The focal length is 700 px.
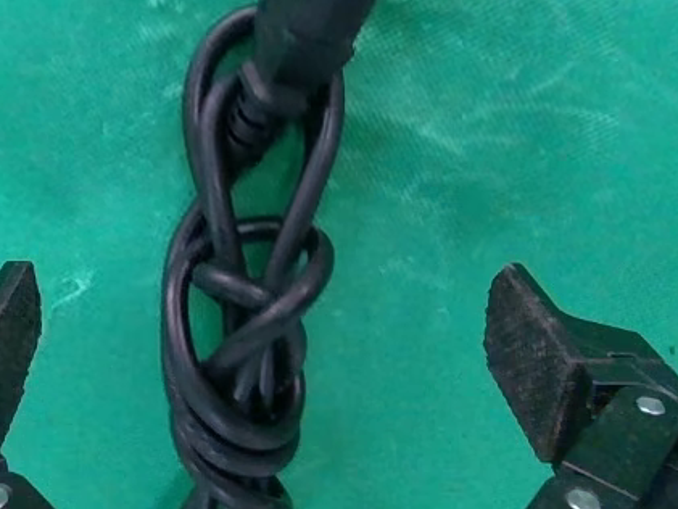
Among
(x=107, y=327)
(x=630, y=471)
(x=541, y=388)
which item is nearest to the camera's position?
(x=630, y=471)

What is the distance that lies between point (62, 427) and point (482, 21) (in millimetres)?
162

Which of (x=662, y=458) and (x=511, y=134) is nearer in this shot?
(x=662, y=458)

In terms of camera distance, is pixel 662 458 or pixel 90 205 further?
pixel 90 205

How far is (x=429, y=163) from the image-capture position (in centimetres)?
18.8

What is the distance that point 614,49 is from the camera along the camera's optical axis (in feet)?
0.606

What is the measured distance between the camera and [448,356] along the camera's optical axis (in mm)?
205

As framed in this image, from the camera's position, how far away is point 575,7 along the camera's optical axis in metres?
0.181

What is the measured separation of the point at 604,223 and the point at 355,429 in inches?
3.49

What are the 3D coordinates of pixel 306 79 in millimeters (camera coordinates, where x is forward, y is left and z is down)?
(152, 7, -38)

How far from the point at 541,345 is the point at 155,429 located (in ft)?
0.386

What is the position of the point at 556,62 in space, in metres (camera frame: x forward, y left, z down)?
(0.184, -0.053, -0.048)

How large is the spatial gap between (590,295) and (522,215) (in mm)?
30

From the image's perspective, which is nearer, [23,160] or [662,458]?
[662,458]

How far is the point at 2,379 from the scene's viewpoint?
123 millimetres

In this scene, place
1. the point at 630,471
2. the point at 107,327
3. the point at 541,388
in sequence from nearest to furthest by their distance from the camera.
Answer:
the point at 630,471 → the point at 541,388 → the point at 107,327

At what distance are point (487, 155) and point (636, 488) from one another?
11.0 centimetres

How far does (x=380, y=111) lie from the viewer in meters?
0.183

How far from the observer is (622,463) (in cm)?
9.9

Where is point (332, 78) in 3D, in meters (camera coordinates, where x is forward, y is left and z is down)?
(0.157, 0.002, -0.039)

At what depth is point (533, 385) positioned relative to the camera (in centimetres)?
14.2

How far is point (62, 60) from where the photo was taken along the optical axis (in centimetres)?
17.0

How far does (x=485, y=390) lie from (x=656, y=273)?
55 millimetres
